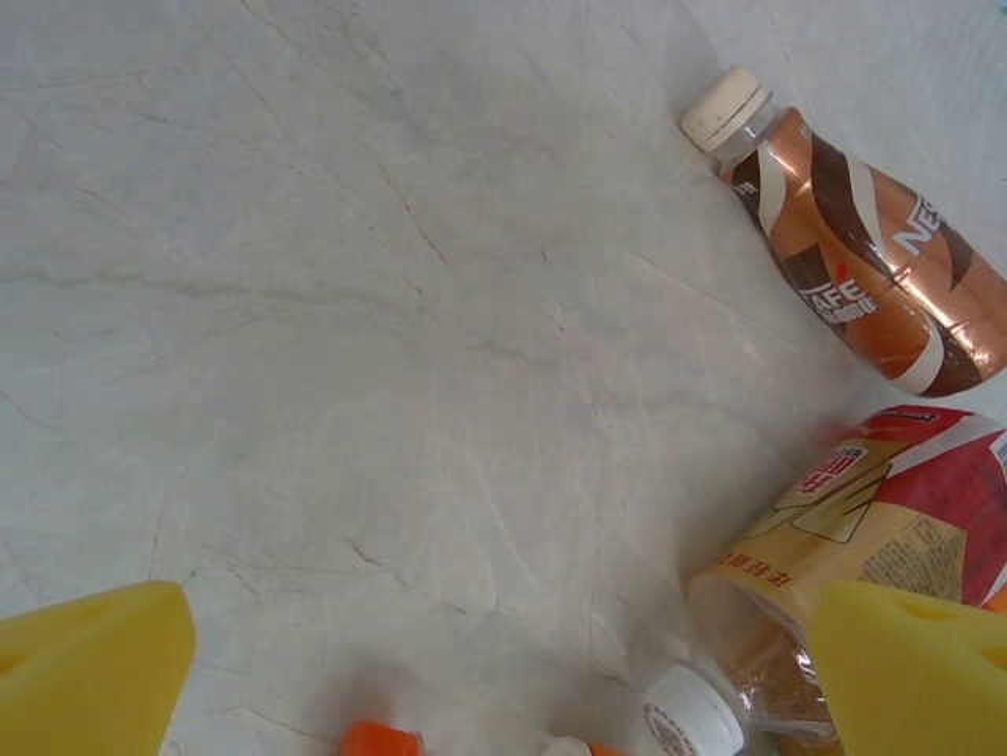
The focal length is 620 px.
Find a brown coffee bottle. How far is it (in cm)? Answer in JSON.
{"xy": [858, 260], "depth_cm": 24.2}
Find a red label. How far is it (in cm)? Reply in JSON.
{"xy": [957, 495], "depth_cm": 22.3}
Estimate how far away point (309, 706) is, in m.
0.18
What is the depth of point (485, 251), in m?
0.22
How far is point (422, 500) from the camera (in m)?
0.20
